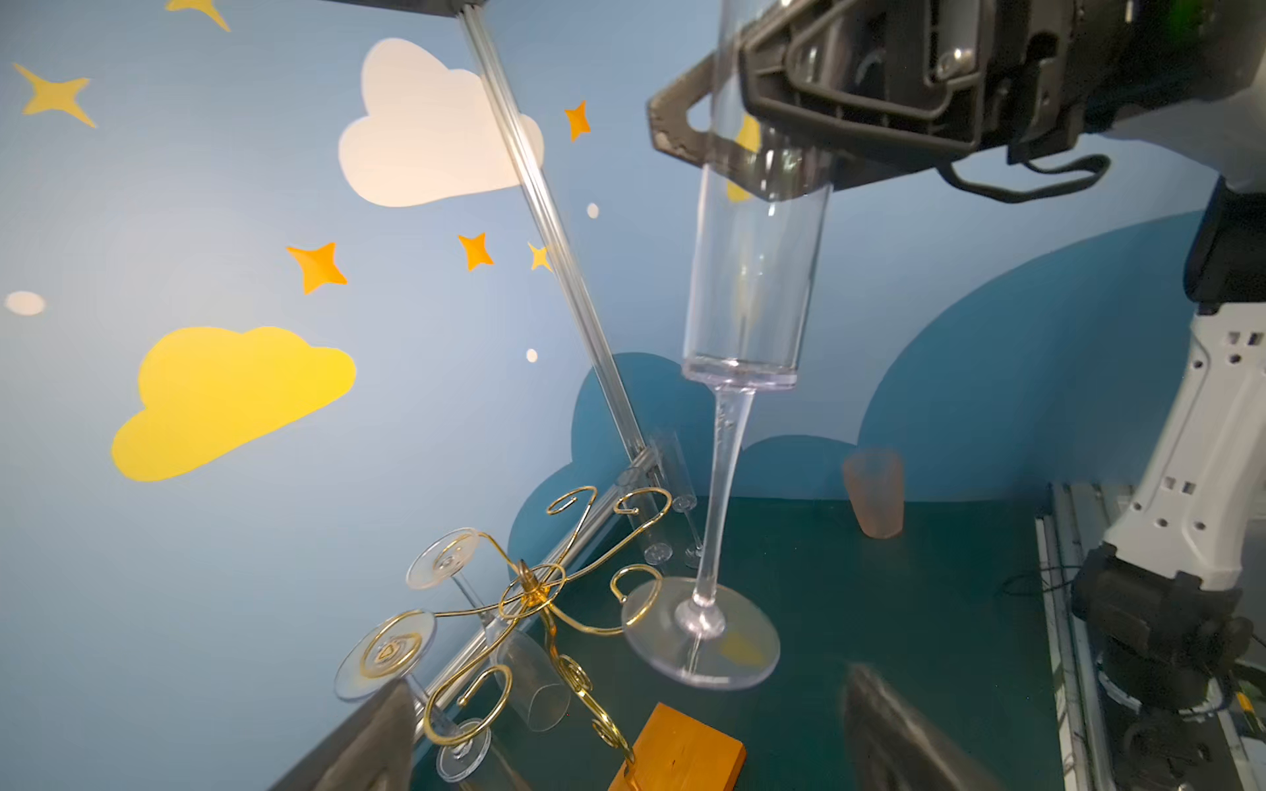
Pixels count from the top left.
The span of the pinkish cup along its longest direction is 13.1 cm.
